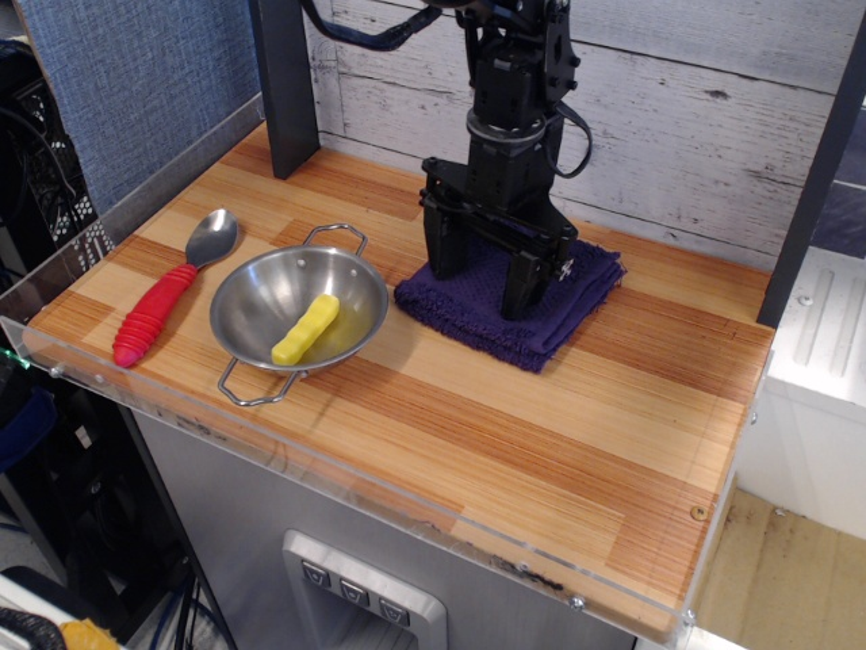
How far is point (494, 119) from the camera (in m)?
0.406
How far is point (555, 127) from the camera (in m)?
0.429
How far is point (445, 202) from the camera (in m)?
0.467
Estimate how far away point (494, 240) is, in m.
0.456
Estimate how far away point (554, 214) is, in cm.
43.5
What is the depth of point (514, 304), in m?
0.456
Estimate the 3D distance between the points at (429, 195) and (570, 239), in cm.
9.2
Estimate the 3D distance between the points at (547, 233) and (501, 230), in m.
0.037
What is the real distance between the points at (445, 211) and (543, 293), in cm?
7.2
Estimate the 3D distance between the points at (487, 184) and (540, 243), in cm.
4.1
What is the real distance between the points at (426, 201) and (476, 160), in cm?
5.0
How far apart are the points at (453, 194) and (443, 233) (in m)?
0.023
